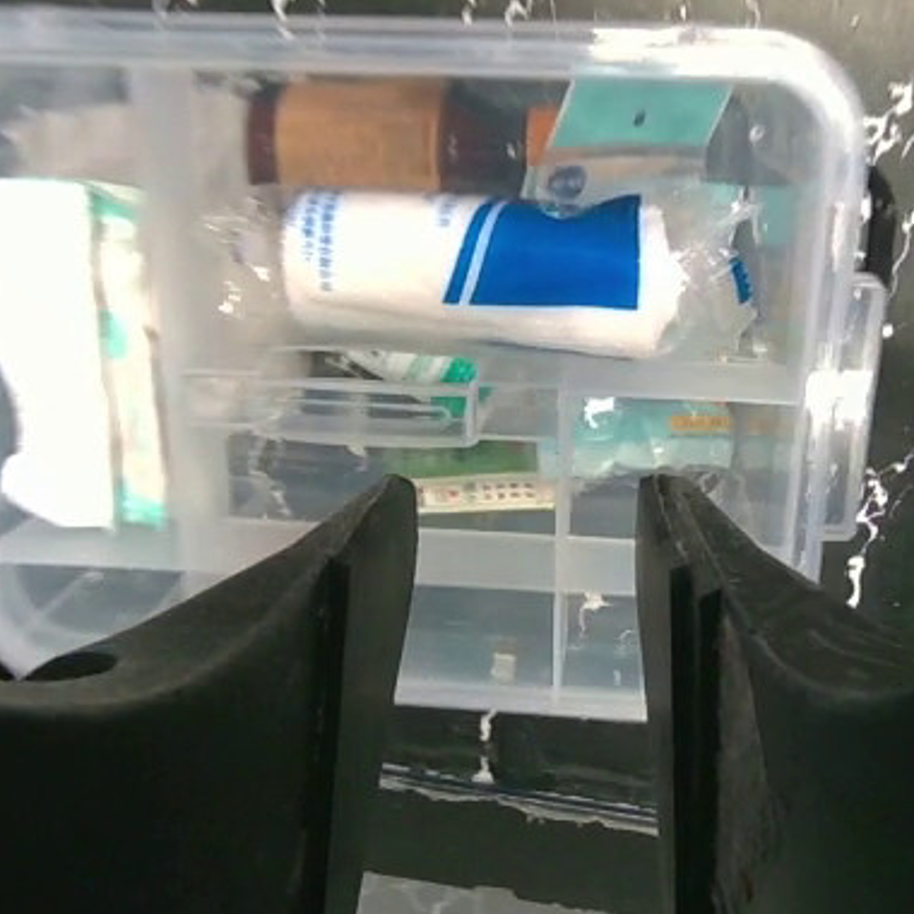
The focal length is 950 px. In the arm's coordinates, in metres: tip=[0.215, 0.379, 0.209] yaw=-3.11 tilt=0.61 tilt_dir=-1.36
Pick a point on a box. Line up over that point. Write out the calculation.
Box: pixel (268, 424)
Where the gripper would land: (564, 391)
Error right in the image ≈ -0.067 m
Error up in the image ≈ -0.011 m
Image right, in the arm's axes = (cos(yaw), sin(yaw)) = (cos(-3.11), sin(-3.11)) = (-1.000, -0.032)
Image up, in the arm's axes = (-sin(yaw), cos(yaw)) = (0.032, -1.000)
Move = error right × image right + error up × image up = -0.067 × (-1.000, -0.032) + (-0.011) × (0.032, -1.000) = (0.067, 0.013) m
New position = tip + move = (0.215, 0.379) + (0.067, 0.013) = (0.282, 0.392) m
Distance to move = √(0.067² + 0.013²) = 0.068 m
Lined up already (within 0.02 m)? 0.068 ≥ 0.02, so no
